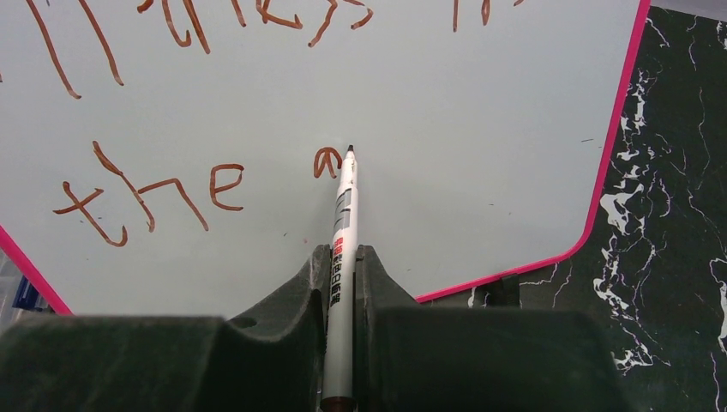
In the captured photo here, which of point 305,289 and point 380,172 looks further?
point 380,172

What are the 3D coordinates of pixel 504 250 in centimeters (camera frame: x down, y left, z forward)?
(2.8, -9.9, 26.0)

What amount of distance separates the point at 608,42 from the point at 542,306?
19.2cm

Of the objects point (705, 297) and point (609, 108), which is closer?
point (609, 108)

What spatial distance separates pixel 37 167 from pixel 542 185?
0.900 feet

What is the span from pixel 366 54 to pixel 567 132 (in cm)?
13.4

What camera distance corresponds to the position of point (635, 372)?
10.86 inches

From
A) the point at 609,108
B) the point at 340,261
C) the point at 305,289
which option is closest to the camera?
the point at 305,289

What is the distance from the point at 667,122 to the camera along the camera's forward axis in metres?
0.368

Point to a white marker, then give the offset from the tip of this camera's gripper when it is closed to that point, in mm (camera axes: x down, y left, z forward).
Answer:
[344, 215], offset (-15, 1, 9)

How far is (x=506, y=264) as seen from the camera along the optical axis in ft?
0.877

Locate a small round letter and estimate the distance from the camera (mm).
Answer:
[326, 160], 199 mm

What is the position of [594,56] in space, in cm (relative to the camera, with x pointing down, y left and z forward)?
(-8.4, -12.7, 20.2)

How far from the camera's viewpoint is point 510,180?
232 millimetres

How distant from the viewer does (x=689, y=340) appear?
0.286m

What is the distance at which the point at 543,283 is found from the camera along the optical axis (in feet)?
0.984

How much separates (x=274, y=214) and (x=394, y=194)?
7.0 cm

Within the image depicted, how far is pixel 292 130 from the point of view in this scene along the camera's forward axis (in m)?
0.186

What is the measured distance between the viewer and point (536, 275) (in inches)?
11.90
